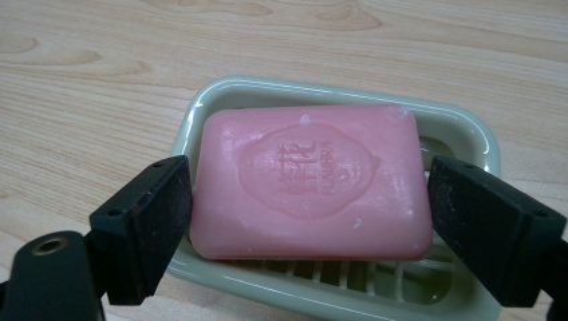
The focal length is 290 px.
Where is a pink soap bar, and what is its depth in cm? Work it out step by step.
Position in the image: (310, 183)
Edges: (196, 181), (425, 181)
Apparent size = 425 − 196 = 229 px
Physical size ≈ 7.3 cm
Distance from the camera = focal length × physical size ÷ apparent size = 290 × 7.3 ÷ 229 = 9.2 cm
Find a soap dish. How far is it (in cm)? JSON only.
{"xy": [429, 289], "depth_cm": 10.2}
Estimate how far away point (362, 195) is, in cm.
9.0
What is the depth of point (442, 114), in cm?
11.2
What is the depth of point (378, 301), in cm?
9.4
